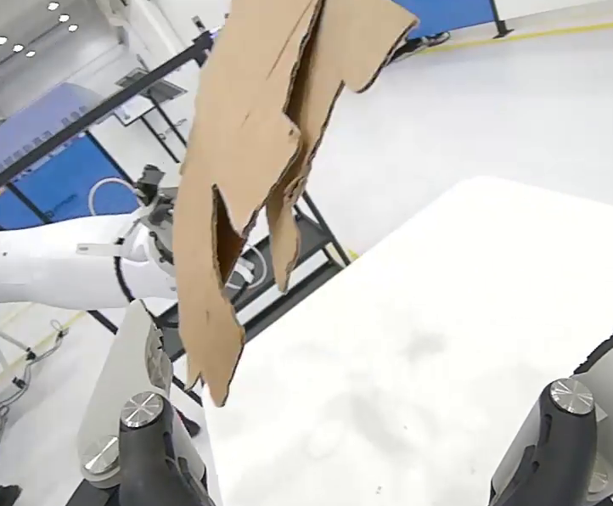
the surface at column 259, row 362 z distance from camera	62.9 cm
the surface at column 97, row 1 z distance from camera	544.7 cm
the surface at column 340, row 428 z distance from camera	44.9 cm
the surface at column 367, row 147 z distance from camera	314.5 cm
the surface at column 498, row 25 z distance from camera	344.3 cm
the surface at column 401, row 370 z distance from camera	46.2 cm
